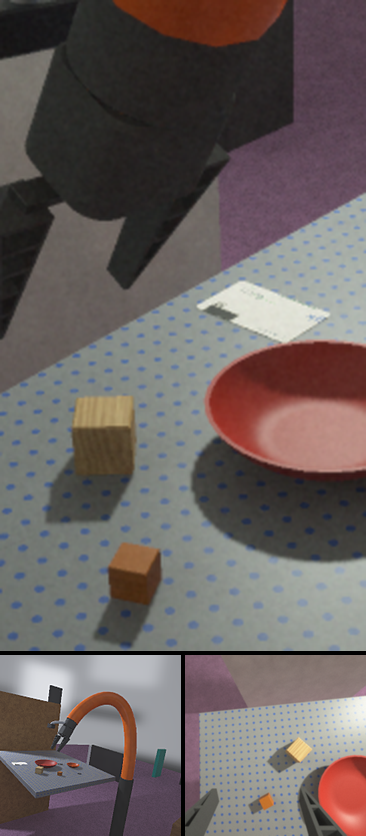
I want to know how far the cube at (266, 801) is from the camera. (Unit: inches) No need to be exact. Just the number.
9

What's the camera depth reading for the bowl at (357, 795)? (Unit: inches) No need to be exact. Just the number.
10

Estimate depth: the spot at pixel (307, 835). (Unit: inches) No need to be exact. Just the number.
10

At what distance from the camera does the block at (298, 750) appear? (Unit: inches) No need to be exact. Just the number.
9

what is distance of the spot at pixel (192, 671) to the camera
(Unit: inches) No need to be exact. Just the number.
42

